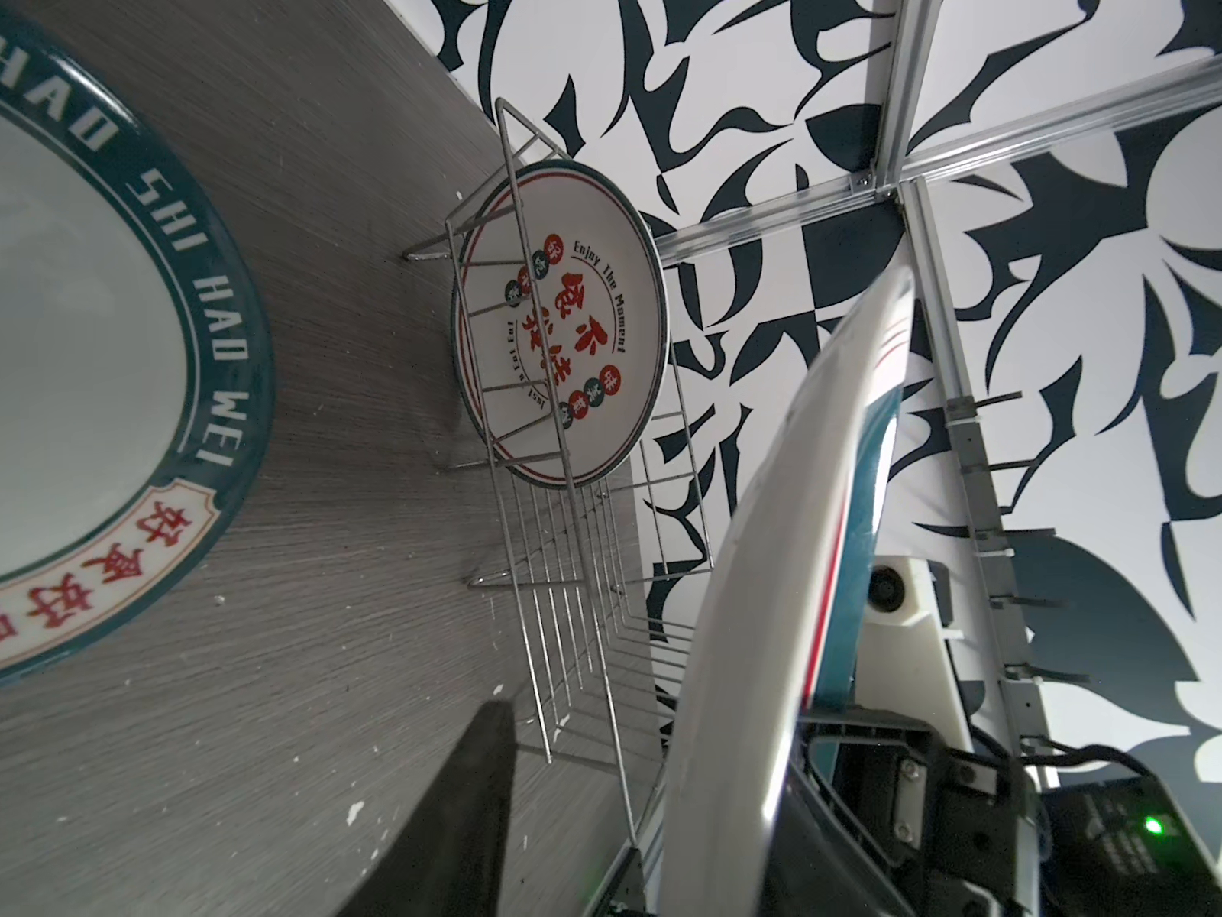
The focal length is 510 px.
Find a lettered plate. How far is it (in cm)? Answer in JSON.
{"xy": [59, 348], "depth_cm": 17.9}
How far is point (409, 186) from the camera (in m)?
0.39
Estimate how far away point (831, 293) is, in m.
0.76
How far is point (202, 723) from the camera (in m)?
0.21
